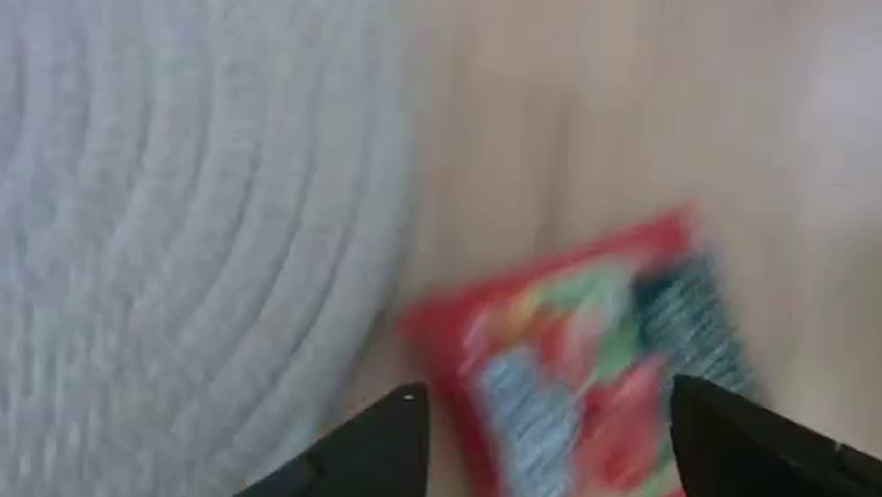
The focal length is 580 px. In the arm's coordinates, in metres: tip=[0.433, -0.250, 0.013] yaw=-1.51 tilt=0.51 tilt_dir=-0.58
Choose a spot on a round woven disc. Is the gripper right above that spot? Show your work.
Round woven disc: at (133, 235)
Spot straight below the gripper: (537, 391)
Error right in the image ~ -0.072 m
Error up in the image ~ 0.027 m
Image right, in the arm's axes = (cos(yaw), sin(yaw)) = (cos(-1.51), sin(-1.51)) = (0.061, -0.998)
Image up, in the arm's axes = (-sin(yaw), cos(yaw)) = (0.998, 0.061)
Move = error right * image right + error up * image up = -0.072 * (0.061, -0.998) + 0.027 * (0.998, 0.061) = (0.023, 0.074) m
New position = tip + move = (0.433, -0.250) + (0.023, 0.074) = (0.456, -0.176) m
Distance to move = sqrt(0.023**2 + 0.074**2) = 0.077 m
Lined up (within 0.02 m)? 0.077 >= 0.02, so no
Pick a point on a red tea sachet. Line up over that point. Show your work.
Red tea sachet: at (595, 394)
Spot straight below the gripper: (537, 391)
Error right in the image ~ 0.013 m
Error up in the image ~ -0.002 m
Image right, in the arm's axes = (cos(yaw), sin(yaw)) = (cos(-1.51), sin(-1.51)) = (0.061, -0.998)
Image up, in the arm's axes = (-sin(yaw), cos(yaw)) = (0.998, 0.061)
Move = error right * image right + error up * image up = 0.013 * (0.061, -0.998) + (-0.002) * (0.998, 0.061) = (-0.001, -0.013) m
New position = tip + move = (0.433, -0.250) + (-0.001, -0.013) = (0.432, -0.263) m
Distance to move = sqrt((-0.001)**2 + (-0.013)**2) = 0.013 m
Lined up already (within 0.02 m)? 0.013 < 0.02, so yes
